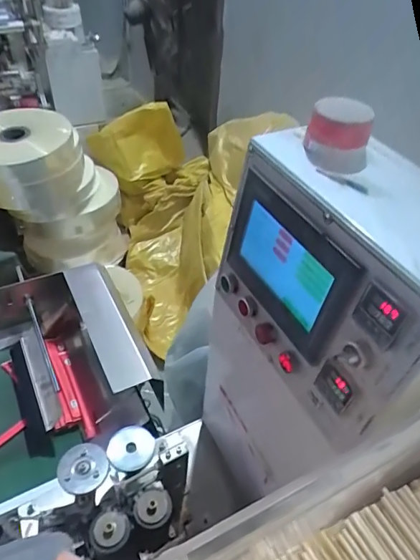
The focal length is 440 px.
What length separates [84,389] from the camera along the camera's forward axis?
3.363 feet

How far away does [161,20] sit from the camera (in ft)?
7.767

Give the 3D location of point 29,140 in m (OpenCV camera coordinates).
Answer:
(-0.610, -0.470, 1.475)

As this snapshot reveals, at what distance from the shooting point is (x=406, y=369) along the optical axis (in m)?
0.391

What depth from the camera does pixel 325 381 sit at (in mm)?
485

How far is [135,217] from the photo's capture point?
2.059 meters

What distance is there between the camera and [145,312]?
1775 mm

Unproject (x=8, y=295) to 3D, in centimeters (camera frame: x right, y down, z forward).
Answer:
(-48.0, 3.7, 104.2)

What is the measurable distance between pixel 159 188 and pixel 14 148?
2.494 ft

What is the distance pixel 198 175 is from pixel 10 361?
125.4 cm

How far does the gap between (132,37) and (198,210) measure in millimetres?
1120

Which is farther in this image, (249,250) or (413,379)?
(249,250)

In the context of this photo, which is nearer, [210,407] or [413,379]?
[413,379]

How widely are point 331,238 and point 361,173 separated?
9.8cm

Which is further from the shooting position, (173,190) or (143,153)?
(173,190)

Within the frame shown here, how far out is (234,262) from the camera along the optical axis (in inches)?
24.16

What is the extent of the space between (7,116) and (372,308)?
4.674 ft

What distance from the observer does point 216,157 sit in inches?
83.84

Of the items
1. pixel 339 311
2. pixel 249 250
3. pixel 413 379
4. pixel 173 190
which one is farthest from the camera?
pixel 173 190

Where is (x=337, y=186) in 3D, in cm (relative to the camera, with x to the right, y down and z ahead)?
(13.5, -9.8, 46.1)

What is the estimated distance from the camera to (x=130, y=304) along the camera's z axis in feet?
5.848

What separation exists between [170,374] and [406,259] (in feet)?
2.476

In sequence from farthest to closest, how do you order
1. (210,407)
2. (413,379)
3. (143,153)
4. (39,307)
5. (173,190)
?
(173,190), (143,153), (39,307), (210,407), (413,379)
